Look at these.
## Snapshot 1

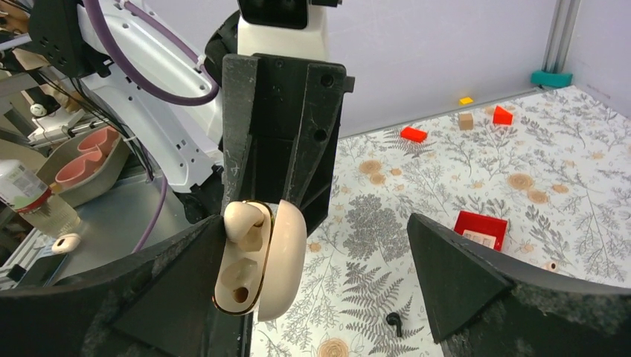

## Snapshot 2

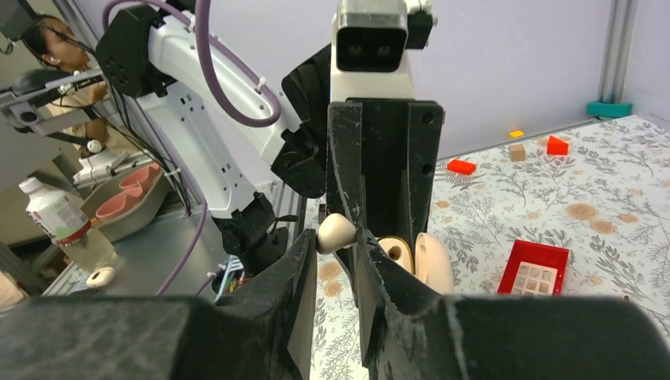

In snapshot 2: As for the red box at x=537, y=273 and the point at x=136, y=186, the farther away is the point at x=136, y=186.
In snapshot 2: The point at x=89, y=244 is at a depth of 740 mm.
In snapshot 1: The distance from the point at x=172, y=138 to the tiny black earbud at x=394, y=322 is 390 mm.
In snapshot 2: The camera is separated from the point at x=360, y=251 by 123 mm.
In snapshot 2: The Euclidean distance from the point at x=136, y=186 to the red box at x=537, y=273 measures 979 mm.
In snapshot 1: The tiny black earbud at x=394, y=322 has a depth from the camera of 412 mm.
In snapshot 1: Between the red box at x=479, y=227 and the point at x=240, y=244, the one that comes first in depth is the point at x=240, y=244.
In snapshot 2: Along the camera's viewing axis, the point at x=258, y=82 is 356 mm out.
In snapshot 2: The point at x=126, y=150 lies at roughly 1380 mm from the camera.
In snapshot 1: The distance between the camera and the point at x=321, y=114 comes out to 185 mm.
